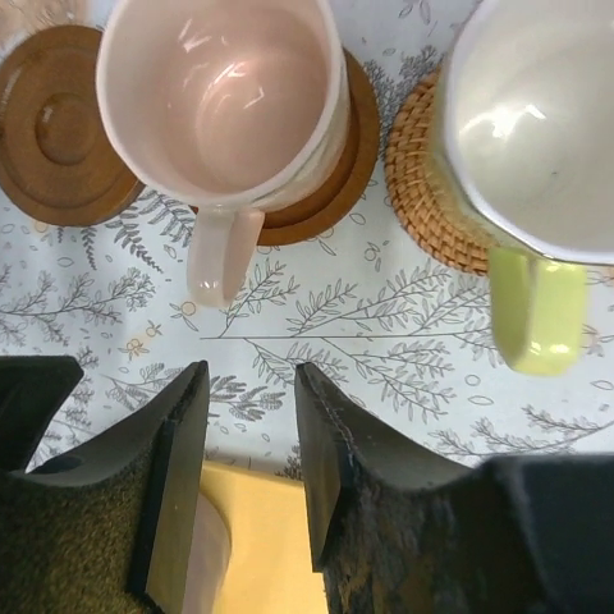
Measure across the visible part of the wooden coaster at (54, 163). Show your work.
Actual size: about 10.8 cm
Edges: (28, 38), (80, 226)
Size in pixels = sqrt((80 - 28)^2 + (226 - 38)^2) = 195 px
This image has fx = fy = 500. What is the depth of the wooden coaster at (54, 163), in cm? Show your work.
Depth = focal length * actual size / size in pixels = 500 * 10.8 / 195 = 27.7 cm
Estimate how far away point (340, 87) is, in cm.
16.5
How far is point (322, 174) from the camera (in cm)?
21.1
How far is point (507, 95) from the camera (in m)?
0.213
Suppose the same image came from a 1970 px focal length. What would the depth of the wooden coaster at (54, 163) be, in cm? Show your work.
Depth = focal length * actual size / size in pixels = 1970 * 10.8 / 195 = 109.1 cm
